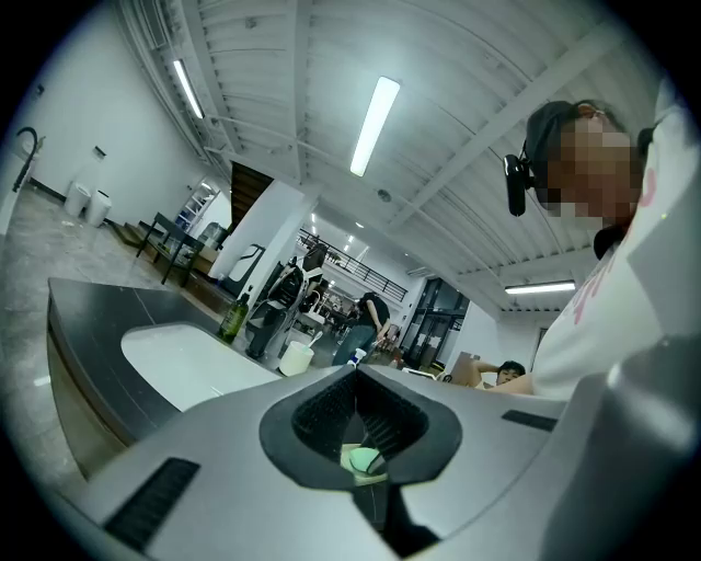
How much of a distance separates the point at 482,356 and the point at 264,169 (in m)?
6.534

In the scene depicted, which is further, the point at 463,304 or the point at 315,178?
the point at 463,304

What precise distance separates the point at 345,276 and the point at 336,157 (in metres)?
3.380

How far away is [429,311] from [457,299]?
3.026ft

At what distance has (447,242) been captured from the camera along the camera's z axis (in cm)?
259.4

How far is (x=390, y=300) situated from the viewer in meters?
4.912

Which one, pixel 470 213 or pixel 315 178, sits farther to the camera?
pixel 315 178

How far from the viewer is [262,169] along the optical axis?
265.9 cm

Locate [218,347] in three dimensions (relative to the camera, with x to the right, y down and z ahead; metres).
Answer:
(-0.380, 0.185, 0.376)

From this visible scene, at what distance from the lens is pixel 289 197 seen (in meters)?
2.940

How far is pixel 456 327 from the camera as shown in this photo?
4437 mm

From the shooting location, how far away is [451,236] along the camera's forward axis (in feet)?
7.180

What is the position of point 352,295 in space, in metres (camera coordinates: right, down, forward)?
(-0.016, 0.382, 4.967)

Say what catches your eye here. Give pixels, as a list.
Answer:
- distant soap (360,461)

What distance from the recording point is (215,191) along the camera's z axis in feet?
11.465

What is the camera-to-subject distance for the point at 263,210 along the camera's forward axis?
2809mm

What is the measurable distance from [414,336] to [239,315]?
5.164 m

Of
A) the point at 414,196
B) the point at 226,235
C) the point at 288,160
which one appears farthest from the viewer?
the point at 226,235
